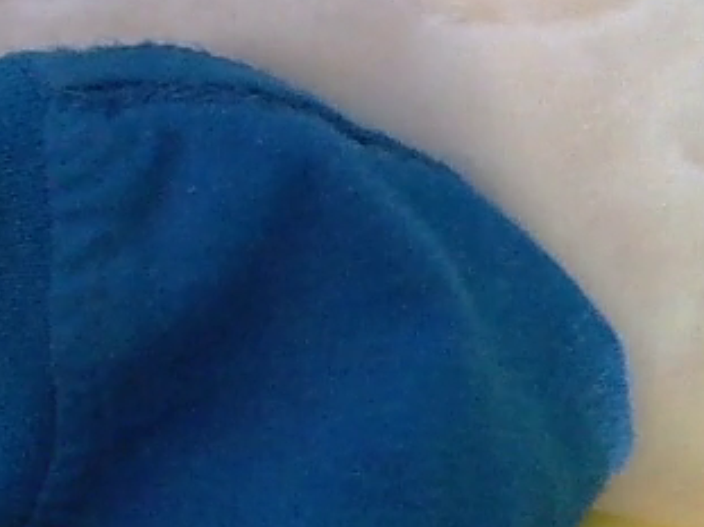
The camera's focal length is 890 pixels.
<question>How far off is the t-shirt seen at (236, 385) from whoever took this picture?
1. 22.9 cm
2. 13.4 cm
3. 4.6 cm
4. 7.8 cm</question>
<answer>4.</answer>
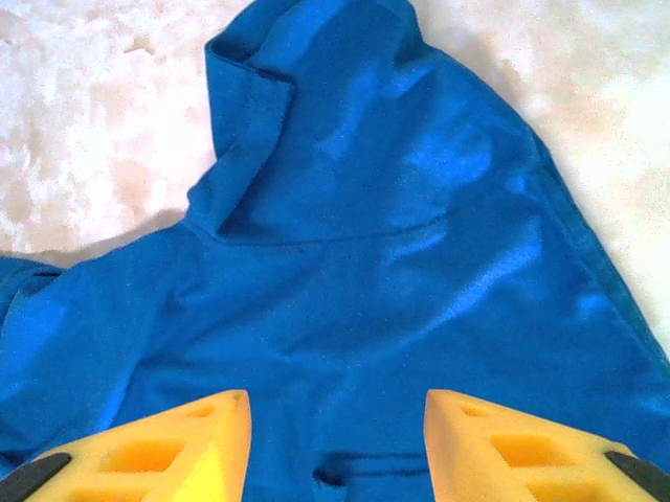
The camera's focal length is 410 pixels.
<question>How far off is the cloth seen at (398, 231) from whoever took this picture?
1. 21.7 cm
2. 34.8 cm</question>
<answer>1.</answer>
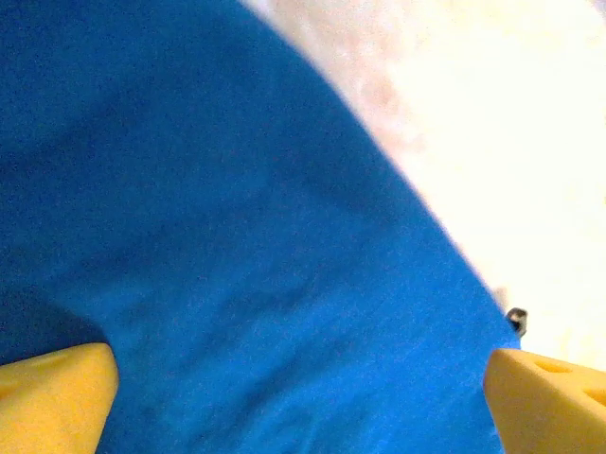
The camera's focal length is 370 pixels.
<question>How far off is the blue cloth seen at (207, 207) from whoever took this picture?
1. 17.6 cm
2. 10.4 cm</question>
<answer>2.</answer>
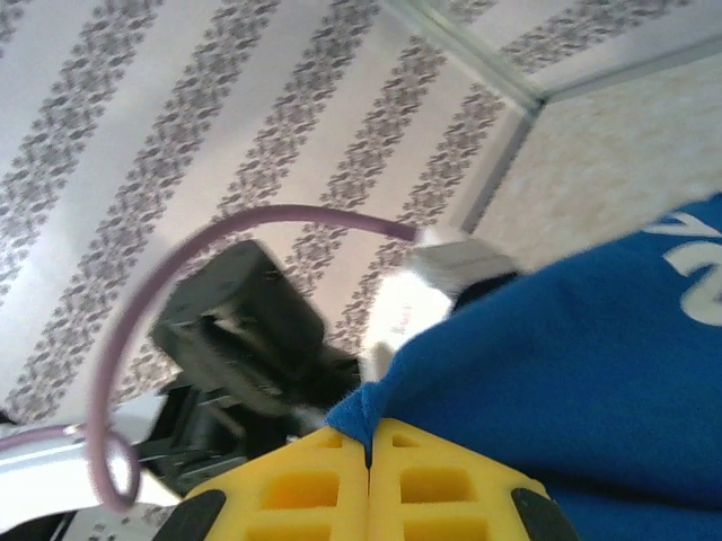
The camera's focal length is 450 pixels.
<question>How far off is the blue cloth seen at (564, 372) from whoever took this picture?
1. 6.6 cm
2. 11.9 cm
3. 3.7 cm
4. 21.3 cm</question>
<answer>2.</answer>
